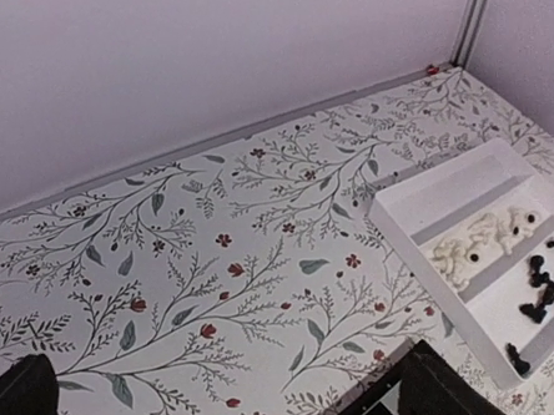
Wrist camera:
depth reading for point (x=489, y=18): 711 mm
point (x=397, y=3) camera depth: 608 mm
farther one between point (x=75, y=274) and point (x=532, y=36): point (x=532, y=36)
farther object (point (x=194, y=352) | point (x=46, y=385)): point (x=194, y=352)
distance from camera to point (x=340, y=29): 579 mm
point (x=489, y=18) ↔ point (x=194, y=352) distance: 781 mm
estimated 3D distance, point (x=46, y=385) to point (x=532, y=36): 851 mm
